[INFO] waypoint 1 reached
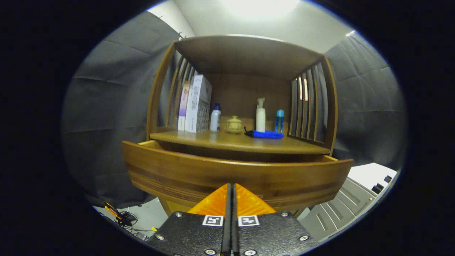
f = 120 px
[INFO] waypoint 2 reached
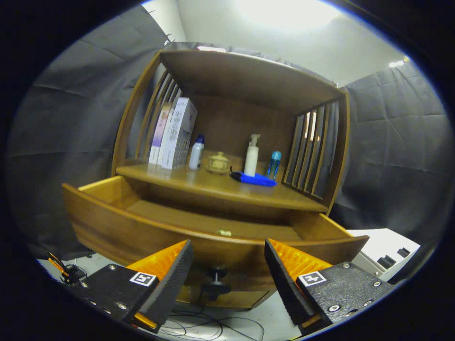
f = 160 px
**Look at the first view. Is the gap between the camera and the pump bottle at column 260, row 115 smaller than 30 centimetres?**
No.

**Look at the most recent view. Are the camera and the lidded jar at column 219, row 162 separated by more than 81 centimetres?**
No.

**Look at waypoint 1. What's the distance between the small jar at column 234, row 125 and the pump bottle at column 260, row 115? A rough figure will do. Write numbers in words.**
Thirteen centimetres.

